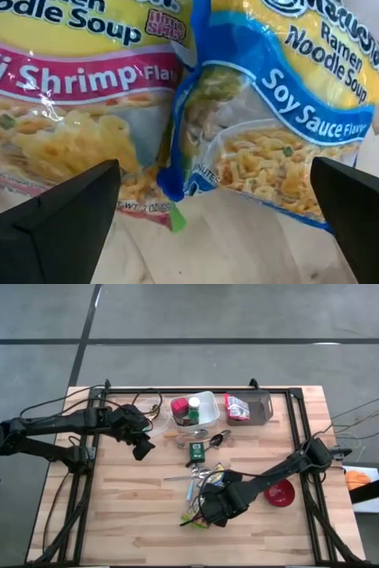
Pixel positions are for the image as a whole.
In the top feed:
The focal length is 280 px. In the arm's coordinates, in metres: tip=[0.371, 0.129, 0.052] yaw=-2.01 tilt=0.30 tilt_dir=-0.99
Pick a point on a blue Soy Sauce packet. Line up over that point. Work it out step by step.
Blue Soy Sauce packet: pixel (300, 102)
Going straight down, the gripper lands at: (216, 167)
Gap right in the picture ≈ 0.037 m
Gap up in the picture ≈ 0.027 m
Picture right, in the arm's axes = (cos(yaw), sin(yaw)) = (cos(-2.01), sin(-2.01)) = (-0.425, -0.905)
Picture up, in the arm's axes = (-sin(yaw), cos(yaw)) = (0.905, -0.425)
Move = gap right × picture right + gap up × picture up = 0.037 × (-0.425, -0.905) + 0.027 × (0.905, -0.425) = (0.009, -0.045) m
Goal = tip + move = (0.371, 0.129) + (0.009, -0.045) = (0.380, 0.084) m
Distance to move = √(0.009² + (-0.045)²) = 0.046 m
Lined up before moving (within 0.02 m)? 0.046 ≥ 0.02, so no
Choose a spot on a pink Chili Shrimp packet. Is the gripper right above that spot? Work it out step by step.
Pink Chili Shrimp packet: pixel (49, 84)
Going straight down, the gripper lands at: (216, 167)
Gap right in the picture ≈ -0.063 m
Gap up in the picture ≈ 0.035 m
Picture right, in the arm's axes = (cos(yaw), sin(yaw)) = (cos(-2.01), sin(-2.01)) = (-0.425, -0.905)
Picture up, in the arm's axes = (-sin(yaw), cos(yaw)) = (0.905, -0.425)
Move = gap right × picture right + gap up × picture up = -0.063 × (-0.425, -0.905) + 0.035 × (0.905, -0.425) = (0.058, 0.042) m
Goal = tip + move = (0.371, 0.129) + (0.058, 0.042) = (0.429, 0.171) m
Distance to move = √(0.058² + 0.042²) = 0.072 m
Lined up (within 0.02 m)? 0.072 ≥ 0.02, so no
